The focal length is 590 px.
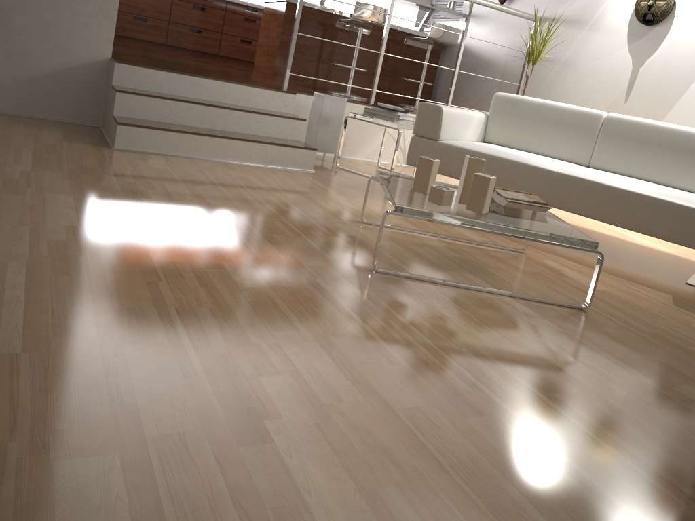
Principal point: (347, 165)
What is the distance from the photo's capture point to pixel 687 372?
172 cm

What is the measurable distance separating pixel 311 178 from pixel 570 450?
2503mm

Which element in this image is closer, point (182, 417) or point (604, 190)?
point (182, 417)

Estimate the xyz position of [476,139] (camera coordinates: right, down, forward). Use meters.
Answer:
(0.83, -0.17, 3.85)

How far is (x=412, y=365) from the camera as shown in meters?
1.42

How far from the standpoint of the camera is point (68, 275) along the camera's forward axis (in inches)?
60.0

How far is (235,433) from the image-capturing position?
40.6 inches

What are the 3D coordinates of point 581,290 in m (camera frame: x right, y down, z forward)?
(0.93, 0.49, 2.36)

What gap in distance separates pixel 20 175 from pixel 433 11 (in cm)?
476

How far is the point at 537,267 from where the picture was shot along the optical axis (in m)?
2.56

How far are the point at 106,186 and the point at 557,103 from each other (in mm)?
2701

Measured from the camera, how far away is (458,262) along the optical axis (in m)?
2.39

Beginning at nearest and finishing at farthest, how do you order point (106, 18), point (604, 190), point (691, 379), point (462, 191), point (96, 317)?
point (96, 317), point (691, 379), point (462, 191), point (604, 190), point (106, 18)

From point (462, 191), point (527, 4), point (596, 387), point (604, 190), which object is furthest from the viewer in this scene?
point (527, 4)

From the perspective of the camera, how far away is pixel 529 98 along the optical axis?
152 inches

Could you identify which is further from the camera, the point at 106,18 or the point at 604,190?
the point at 106,18

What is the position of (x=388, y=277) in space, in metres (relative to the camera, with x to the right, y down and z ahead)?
(0.14, 0.38, 2.03)

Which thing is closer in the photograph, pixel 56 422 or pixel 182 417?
pixel 56 422

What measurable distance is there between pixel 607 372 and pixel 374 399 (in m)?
0.76

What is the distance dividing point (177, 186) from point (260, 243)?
2.47ft

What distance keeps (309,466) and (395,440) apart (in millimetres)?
195

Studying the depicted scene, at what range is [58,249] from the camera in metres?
1.68

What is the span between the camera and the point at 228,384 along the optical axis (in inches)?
46.4
